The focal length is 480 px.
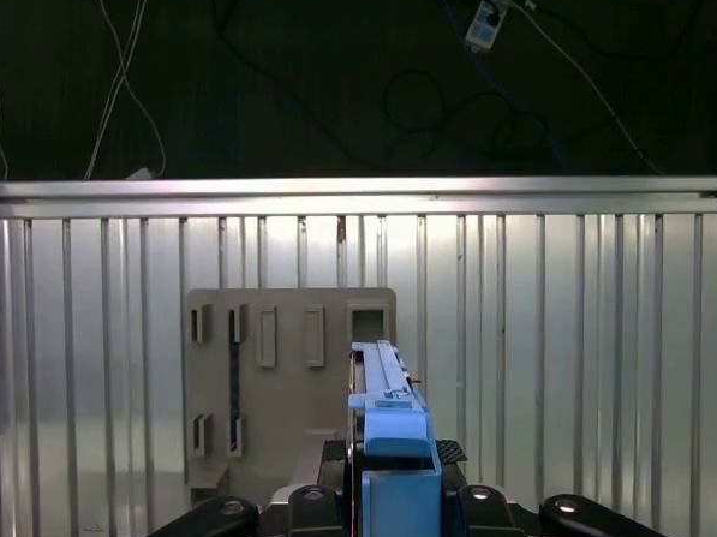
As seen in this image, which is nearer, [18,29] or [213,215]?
[213,215]

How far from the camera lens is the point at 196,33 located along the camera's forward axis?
4.293ft

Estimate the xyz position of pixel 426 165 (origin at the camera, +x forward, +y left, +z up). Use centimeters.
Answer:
(130.8, -18.7, 28.1)

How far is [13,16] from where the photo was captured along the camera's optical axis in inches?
52.19

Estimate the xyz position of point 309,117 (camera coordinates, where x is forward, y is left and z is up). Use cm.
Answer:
(130.5, 13.4, 41.2)

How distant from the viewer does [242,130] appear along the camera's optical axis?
1.31 m

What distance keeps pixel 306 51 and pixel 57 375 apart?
3.574 ft

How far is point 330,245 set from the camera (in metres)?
0.48

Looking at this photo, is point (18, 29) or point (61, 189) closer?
point (61, 189)

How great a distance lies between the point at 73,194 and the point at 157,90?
971mm

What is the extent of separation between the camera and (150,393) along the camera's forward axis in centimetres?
48.0

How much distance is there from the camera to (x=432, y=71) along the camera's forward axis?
1.29m

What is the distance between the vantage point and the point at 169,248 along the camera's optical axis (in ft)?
1.57

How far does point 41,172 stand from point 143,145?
0.30 metres

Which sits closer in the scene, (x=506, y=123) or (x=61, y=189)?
(x=61, y=189)

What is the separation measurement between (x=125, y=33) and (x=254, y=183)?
45.16 inches

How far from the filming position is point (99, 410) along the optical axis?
480mm

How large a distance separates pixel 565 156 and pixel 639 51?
0.35 metres

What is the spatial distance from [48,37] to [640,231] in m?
1.55

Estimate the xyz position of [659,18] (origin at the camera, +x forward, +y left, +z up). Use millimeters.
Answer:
(1300, -820, 680)

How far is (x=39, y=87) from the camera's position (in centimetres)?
132.2
